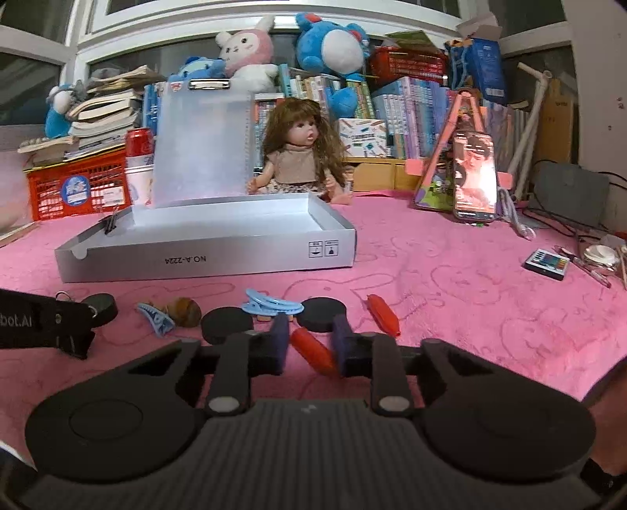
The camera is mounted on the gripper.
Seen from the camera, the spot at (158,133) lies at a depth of 55.1 cm.
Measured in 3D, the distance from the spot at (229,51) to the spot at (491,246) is 77.0 cm.
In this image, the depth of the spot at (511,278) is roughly 23.6 cm.
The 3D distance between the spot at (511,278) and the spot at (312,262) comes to 19.7 cm.
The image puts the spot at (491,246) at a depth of 33.2 cm.
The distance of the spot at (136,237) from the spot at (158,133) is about 32.8 cm.
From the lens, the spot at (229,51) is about 64.1 cm away.
